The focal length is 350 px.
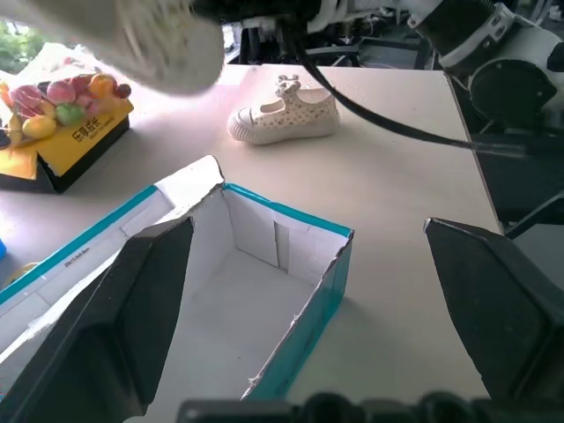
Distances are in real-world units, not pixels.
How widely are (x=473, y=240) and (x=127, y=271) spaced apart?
2.95 inches

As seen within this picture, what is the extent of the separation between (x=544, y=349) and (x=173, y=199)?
0.292 m

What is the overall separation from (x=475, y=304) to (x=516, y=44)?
282 millimetres

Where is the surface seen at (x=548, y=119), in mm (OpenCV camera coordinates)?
(226, -80, 289)

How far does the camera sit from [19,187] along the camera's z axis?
0.436 metres

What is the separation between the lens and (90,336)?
58 millimetres

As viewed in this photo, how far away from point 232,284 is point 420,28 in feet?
0.884

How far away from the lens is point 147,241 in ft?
0.247

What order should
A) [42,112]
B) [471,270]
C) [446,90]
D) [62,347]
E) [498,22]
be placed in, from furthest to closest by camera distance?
[446,90] → [42,112] → [498,22] → [471,270] → [62,347]

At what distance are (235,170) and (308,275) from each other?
19.5 centimetres

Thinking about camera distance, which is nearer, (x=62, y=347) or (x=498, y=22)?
(x=62, y=347)

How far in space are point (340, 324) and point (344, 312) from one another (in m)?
0.012

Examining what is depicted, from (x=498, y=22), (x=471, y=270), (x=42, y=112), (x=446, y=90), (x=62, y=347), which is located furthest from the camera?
(x=446, y=90)

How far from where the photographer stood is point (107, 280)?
6.6cm

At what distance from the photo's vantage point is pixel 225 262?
1.095ft

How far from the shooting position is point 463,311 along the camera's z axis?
82mm

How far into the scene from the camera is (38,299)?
0.794 ft

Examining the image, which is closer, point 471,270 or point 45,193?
point 471,270

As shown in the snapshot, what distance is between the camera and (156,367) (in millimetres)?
73

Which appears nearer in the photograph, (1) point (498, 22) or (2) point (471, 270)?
(2) point (471, 270)

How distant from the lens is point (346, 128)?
19.78 inches

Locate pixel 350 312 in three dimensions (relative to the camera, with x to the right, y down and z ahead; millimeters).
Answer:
(59, 81, 291)

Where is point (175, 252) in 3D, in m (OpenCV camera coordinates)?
(-0.025, 0.009, 0.086)
